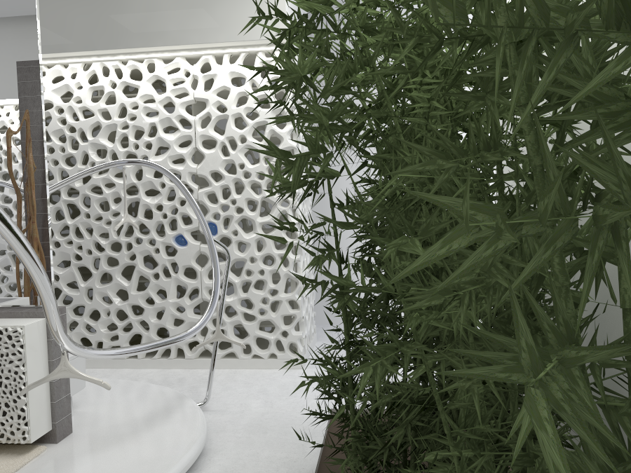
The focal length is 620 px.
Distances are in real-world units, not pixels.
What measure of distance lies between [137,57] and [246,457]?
4.03 meters

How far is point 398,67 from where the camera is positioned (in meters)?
1.89

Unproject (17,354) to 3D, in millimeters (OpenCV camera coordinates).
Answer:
(-1749, 695, 3613)

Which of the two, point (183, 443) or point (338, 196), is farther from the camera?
point (338, 196)

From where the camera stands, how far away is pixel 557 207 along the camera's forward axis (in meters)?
0.62

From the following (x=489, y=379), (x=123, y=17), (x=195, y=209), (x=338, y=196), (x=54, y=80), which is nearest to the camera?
(x=489, y=379)

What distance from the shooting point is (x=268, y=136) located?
6.06m

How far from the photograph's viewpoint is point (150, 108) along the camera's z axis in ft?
20.3

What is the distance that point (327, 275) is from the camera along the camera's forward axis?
4.60ft

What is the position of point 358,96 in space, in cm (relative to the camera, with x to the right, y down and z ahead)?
(9, -29, 130)

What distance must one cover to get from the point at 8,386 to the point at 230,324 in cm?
274

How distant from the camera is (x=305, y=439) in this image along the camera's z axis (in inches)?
168

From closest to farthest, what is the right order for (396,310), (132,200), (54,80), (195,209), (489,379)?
1. (489,379)
2. (396,310)
3. (195,209)
4. (132,200)
5. (54,80)

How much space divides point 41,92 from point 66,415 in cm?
209

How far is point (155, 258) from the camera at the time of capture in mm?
6231

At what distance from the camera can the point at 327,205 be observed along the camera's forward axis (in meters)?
8.29

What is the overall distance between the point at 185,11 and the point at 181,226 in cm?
202

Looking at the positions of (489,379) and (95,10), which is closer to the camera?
(489,379)

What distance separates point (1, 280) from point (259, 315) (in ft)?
8.70

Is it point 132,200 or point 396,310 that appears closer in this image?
point 396,310

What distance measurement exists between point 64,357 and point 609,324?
239 centimetres

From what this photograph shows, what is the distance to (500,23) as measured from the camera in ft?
2.99

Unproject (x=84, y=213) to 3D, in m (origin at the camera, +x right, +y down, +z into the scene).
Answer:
(-2.35, -0.24, 6.30)
